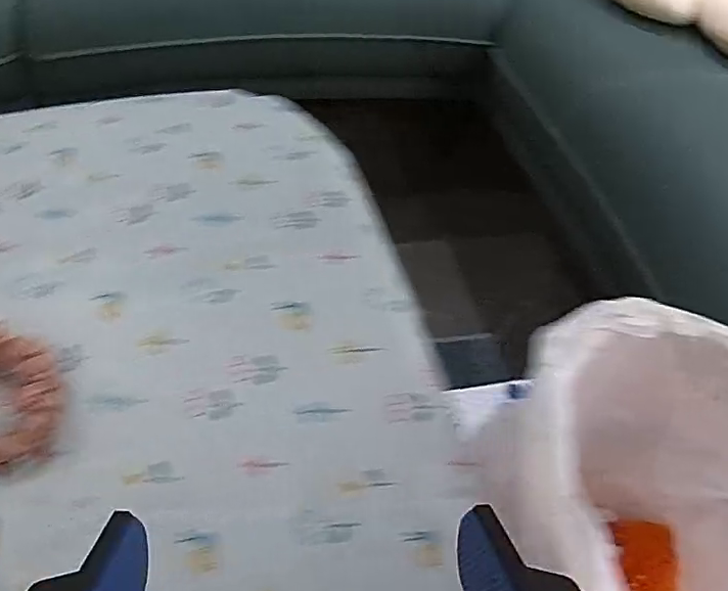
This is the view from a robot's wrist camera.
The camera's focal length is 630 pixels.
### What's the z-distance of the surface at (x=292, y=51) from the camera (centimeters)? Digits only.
82.0

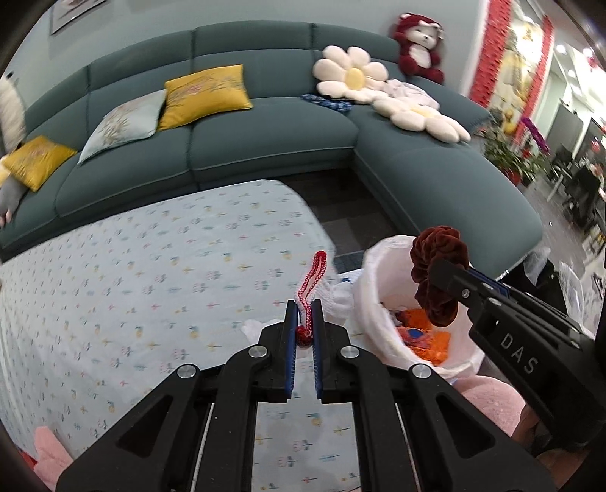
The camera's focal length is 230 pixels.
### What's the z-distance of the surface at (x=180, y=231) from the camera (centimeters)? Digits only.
39.8

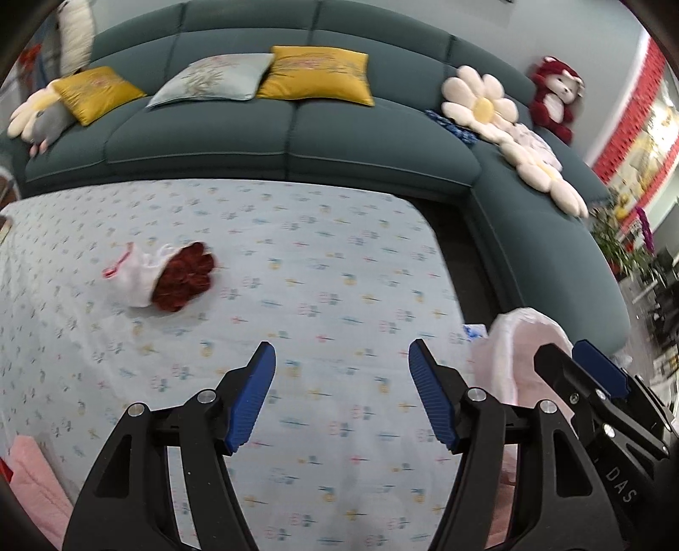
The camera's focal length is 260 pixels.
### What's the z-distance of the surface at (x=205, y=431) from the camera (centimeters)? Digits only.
5.8

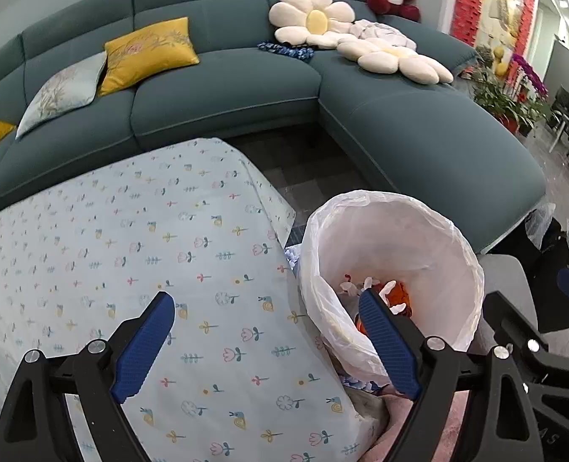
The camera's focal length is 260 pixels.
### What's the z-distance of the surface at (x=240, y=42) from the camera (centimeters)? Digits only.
101.5

